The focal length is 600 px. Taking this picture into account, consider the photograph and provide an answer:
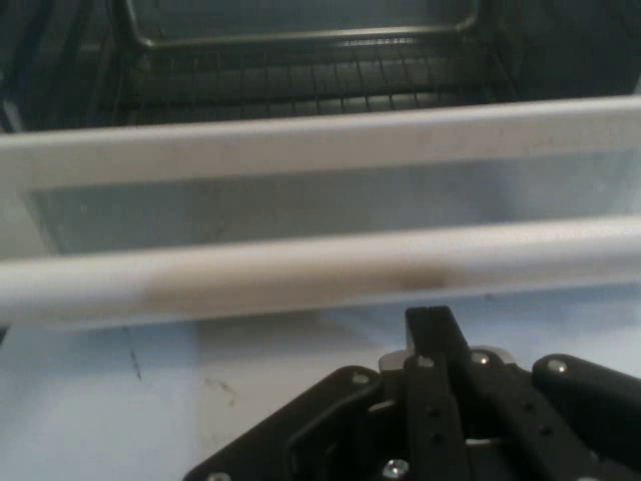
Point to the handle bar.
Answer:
(322,272)

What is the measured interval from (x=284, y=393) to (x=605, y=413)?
30.5 centimetres

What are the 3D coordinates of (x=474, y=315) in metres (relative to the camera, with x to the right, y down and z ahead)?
(0.113, 0.056, 0.447)

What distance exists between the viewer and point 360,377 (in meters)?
0.131

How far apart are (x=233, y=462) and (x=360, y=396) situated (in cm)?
3.2

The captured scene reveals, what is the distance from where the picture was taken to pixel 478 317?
0.445 meters

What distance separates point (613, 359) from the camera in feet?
1.391

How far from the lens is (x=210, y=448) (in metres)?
0.388

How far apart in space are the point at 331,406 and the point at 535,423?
0.038m

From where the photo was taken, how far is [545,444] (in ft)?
0.329

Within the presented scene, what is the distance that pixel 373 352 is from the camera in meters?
0.433

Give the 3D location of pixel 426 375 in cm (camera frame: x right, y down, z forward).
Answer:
(2.2, 2.8, 12.6)

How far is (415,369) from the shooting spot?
129 mm

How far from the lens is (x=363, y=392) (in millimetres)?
126
